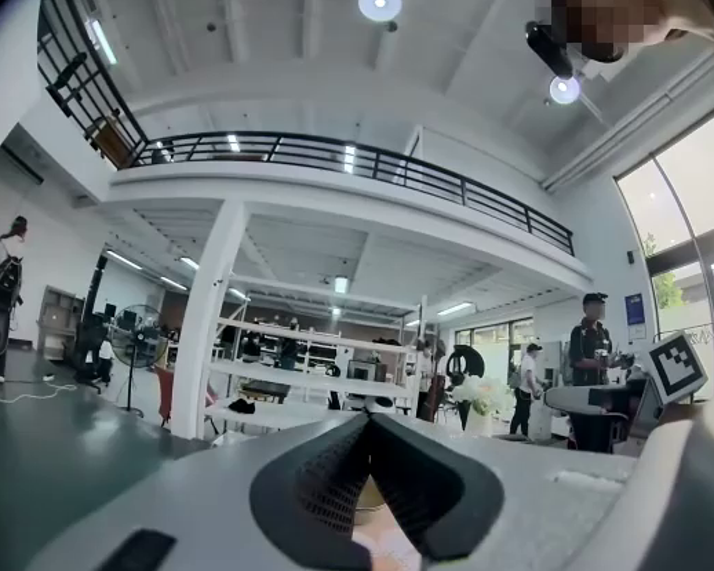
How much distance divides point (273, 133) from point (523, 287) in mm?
4746

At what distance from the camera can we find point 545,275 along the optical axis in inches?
88.13

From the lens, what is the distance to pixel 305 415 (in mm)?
1836

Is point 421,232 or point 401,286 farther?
point 401,286

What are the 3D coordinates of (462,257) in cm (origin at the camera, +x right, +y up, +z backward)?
(152.7, 43.6, -283.3)

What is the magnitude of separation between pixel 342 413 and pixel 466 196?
3.231 metres

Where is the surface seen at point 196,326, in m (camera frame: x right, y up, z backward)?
(-1.403, -0.322, -1.554)

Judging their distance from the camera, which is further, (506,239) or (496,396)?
(506,239)

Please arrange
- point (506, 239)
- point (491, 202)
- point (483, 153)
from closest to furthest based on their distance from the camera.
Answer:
point (506, 239)
point (491, 202)
point (483, 153)

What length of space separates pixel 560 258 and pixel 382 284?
3.146 metres

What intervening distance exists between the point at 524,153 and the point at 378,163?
339.4 cm

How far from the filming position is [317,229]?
9.279 feet

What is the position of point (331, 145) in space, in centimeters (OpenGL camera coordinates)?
(-37.8, 201.8, -274.6)

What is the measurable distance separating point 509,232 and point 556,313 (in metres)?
2.262

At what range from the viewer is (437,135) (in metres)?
3.248

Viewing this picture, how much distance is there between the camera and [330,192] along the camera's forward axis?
211.2cm

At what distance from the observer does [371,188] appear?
6.825ft

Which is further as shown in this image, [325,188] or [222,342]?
[222,342]

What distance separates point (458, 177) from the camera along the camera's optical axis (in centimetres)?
268.5

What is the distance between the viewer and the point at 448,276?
3461 millimetres

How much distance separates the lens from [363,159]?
8.630 feet

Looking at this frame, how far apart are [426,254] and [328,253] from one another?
1536 millimetres

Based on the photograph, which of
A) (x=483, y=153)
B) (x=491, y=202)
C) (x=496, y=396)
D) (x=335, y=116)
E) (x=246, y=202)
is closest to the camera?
(x=496, y=396)
